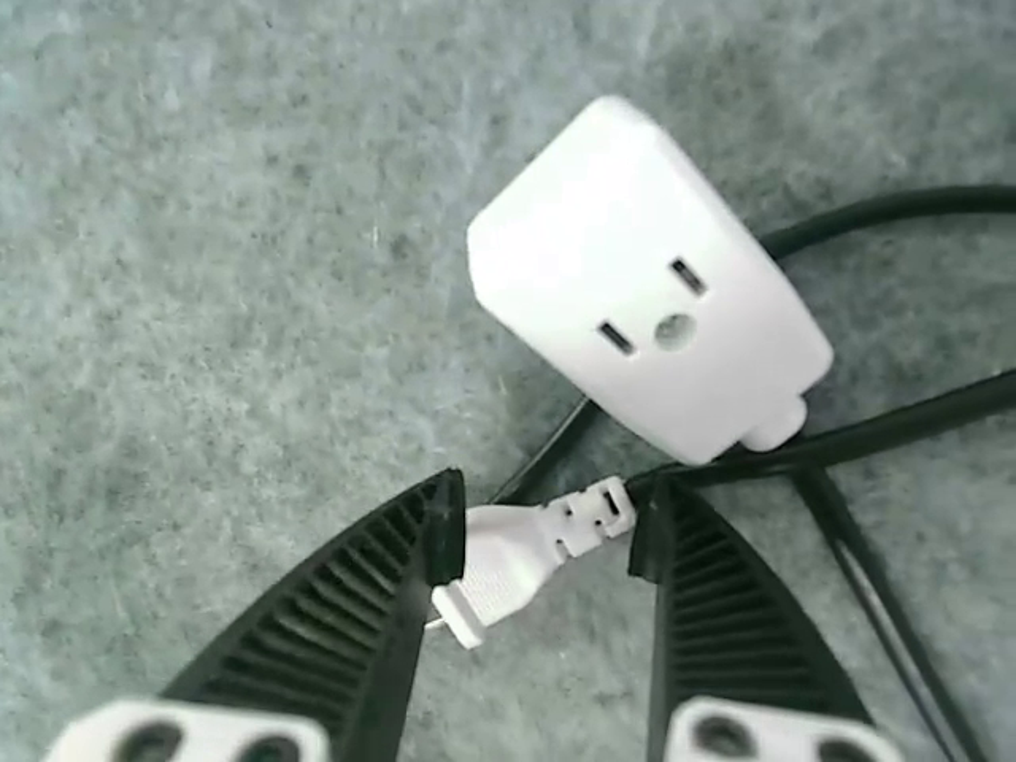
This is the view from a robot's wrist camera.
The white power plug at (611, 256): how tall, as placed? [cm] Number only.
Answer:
3.7
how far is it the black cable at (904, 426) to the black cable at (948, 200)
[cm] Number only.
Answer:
3.4
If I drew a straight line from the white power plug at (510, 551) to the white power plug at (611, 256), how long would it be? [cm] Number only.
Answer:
5.8
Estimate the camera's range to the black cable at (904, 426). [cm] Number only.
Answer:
11.2
